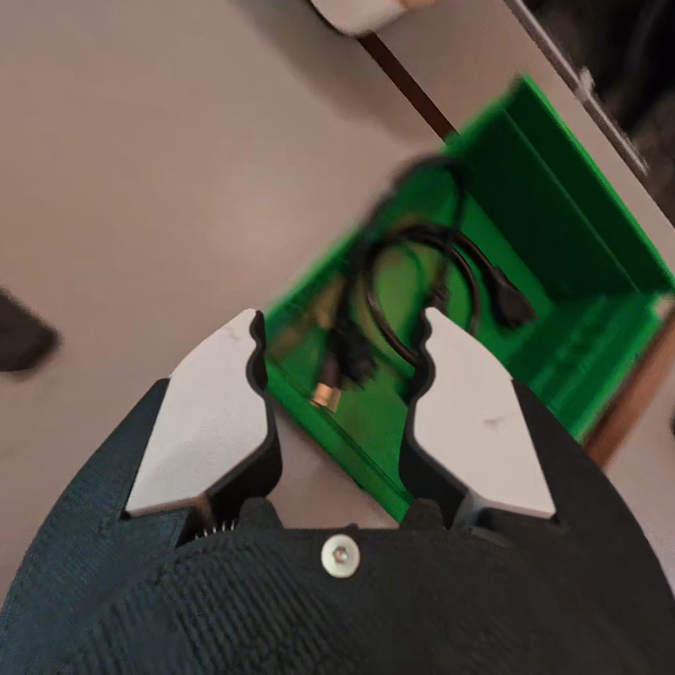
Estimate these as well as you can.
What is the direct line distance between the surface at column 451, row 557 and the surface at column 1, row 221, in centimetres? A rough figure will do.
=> 35
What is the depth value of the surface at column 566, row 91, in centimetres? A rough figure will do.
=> 37
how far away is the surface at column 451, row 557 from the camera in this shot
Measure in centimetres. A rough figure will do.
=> 5
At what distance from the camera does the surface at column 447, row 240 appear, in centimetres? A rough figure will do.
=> 31
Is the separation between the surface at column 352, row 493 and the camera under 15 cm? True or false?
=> false
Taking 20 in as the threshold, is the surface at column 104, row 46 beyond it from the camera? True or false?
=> false
